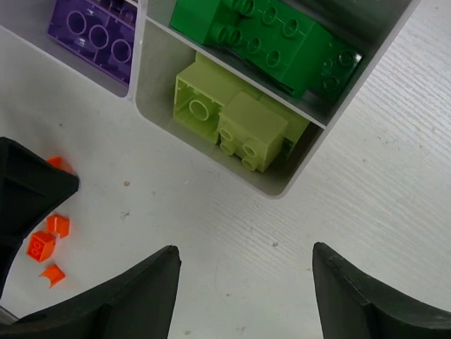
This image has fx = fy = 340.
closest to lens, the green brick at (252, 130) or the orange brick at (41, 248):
the green brick
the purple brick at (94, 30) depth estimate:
20.0 centimeters
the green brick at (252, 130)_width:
4.0 centimeters
